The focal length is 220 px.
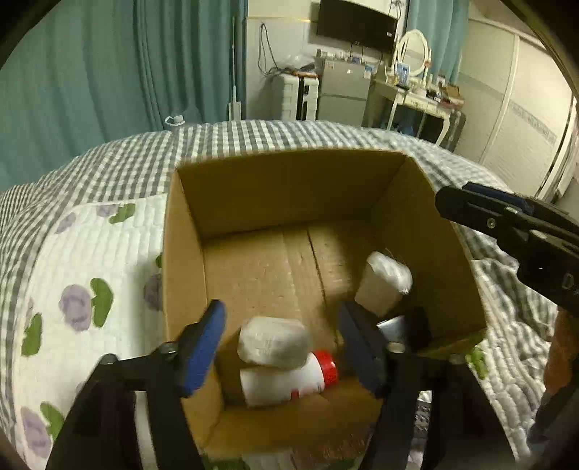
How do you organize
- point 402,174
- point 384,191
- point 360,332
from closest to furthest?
point 360,332, point 402,174, point 384,191

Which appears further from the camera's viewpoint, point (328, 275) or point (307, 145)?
point (307, 145)

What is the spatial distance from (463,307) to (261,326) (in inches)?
6.86

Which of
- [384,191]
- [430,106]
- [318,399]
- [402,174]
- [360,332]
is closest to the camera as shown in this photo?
[360,332]

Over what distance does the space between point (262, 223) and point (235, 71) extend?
1947 millimetres

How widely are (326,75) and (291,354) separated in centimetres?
172.8

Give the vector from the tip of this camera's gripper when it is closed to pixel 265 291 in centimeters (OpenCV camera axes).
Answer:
(-1.6, 0.9, 8.9)

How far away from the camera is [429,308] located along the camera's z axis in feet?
0.59

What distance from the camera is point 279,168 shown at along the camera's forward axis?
174mm

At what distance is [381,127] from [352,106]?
43.6 centimetres

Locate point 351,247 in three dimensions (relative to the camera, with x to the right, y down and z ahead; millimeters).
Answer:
(81, 0, 250)

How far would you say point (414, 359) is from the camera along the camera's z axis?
0.06 metres

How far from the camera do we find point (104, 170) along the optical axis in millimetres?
273

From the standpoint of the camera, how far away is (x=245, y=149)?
332 millimetres

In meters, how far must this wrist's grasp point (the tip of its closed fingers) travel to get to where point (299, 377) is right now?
0.07

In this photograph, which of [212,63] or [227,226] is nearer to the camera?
[227,226]

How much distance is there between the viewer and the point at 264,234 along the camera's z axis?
24.6 cm

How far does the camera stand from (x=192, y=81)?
1424mm

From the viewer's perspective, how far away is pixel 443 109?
52.57 inches

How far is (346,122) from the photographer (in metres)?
1.56

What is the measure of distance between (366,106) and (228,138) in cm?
195.8

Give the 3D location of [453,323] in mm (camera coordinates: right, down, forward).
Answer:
(157, 69, 148)

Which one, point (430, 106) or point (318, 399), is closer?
point (318, 399)

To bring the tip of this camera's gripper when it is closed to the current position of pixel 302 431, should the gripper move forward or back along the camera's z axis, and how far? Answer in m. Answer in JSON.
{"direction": "back", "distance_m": 0.041}

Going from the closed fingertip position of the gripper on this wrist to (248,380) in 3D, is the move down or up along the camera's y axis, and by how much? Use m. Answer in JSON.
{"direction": "down", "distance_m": 0.068}

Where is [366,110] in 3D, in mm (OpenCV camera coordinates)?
(803, -1297, 1703)

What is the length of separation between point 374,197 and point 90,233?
34.7 centimetres
